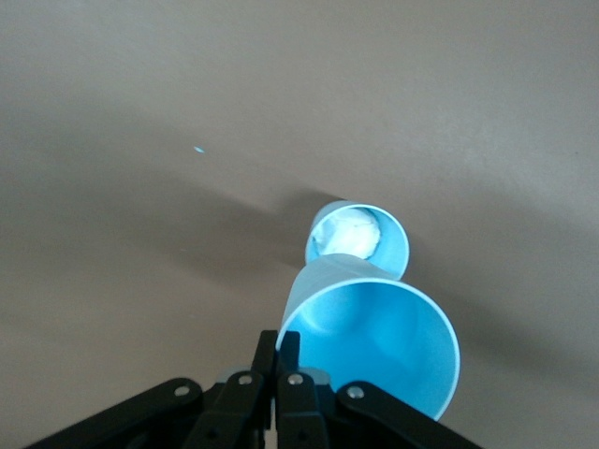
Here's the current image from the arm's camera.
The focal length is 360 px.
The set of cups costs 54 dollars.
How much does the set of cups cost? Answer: The set of cups costs 54 dollars.
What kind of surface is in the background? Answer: It is a plain, smooth, greyish-beige surface with soft shadows on it.
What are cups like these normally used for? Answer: They are normally used for holding drinks.
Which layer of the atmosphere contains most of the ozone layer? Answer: The stratosphere
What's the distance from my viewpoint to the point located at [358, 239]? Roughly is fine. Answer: 34 centimetres
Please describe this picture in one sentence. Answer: A black gripper is at the rim of a light blue cup, with a smaller blue cup holding something white just behind it on a plain surface.
